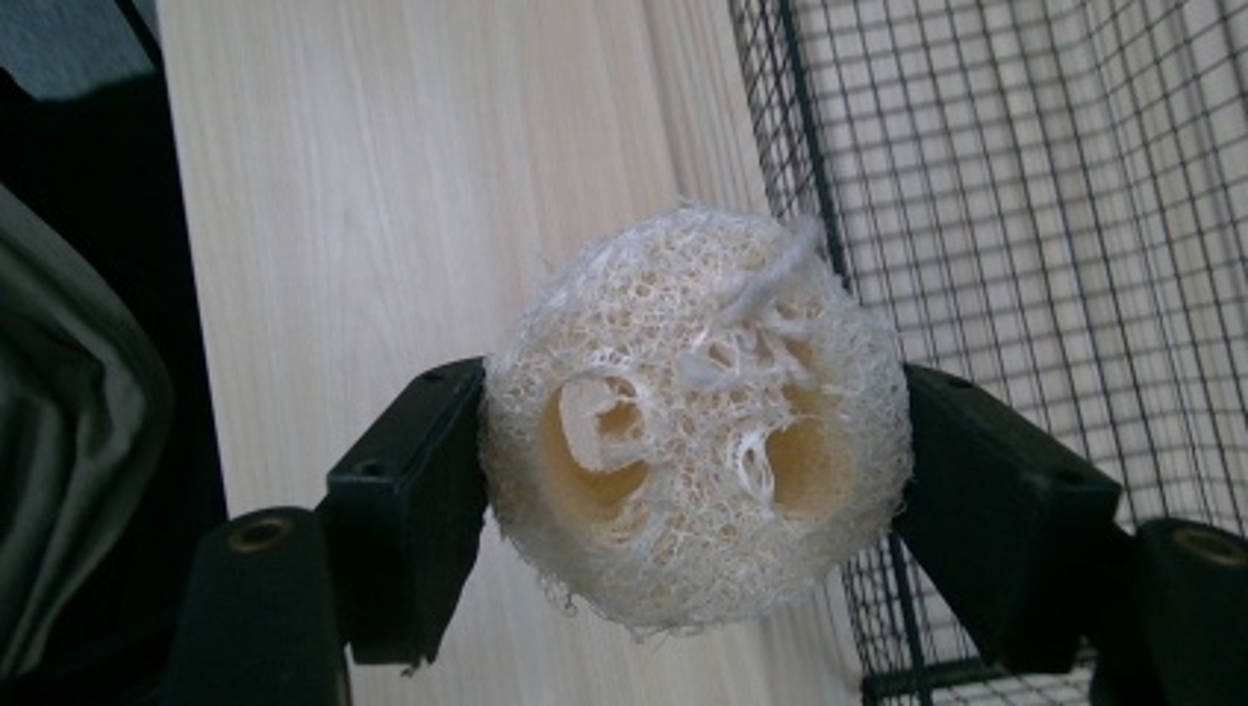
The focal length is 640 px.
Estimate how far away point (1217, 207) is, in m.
0.260
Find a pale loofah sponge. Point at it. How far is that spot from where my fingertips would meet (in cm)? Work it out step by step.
Where the fingertips would meet: pixel (673, 401), depth ≈ 11.2 cm
Pale loofah sponge: pixel (696, 439), depth ≈ 8.2 cm
Ahead = object depth − fingertip depth = 8.2 − 11.2 = -3.0 cm
Right of the fingertips ≈ 0.1 cm
Down from the fingertips ≈ 0.3 cm
Distance = √(ahead² + right² + down²) = √((-3.0)² + 0.1² + 0.3²) = 3.0 cm
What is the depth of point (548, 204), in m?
0.268
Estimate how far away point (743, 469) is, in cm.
8.1
